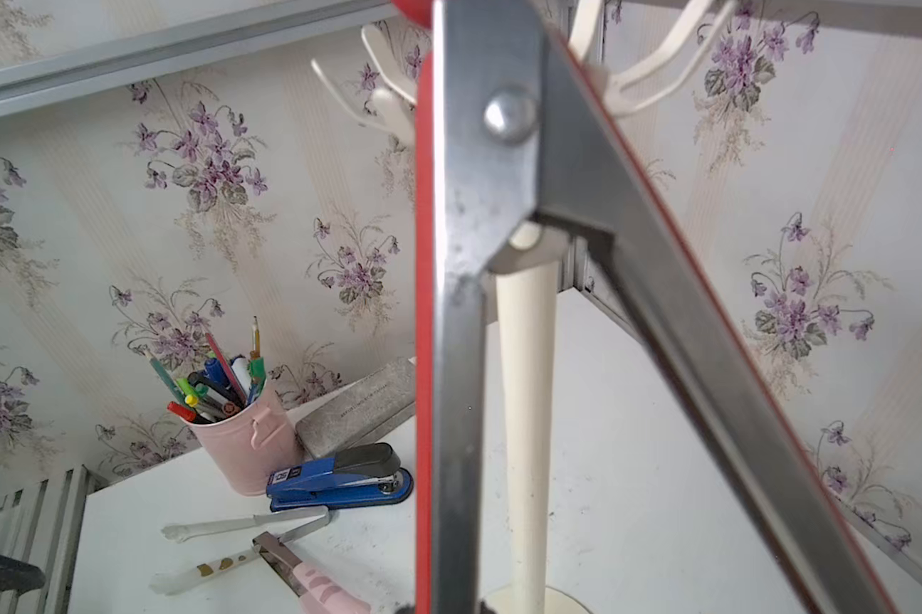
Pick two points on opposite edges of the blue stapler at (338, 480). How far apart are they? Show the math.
True size ≈ 5.8 cm
Endpoints: (336, 454), (342, 508)
Apparent size = √((342 - 336)² + (508 - 454)²) = 54 px
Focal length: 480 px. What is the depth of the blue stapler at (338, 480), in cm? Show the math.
Depth = focal length · true size / apparent size = 480 · 5.8 / 54 = 51.6 cm
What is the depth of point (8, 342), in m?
0.515
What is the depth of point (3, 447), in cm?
57.1
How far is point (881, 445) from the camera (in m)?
0.439
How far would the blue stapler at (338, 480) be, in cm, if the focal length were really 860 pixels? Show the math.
Depth = focal length · true size / apparent size = 860 · 5.8 / 54 = 92.4 cm
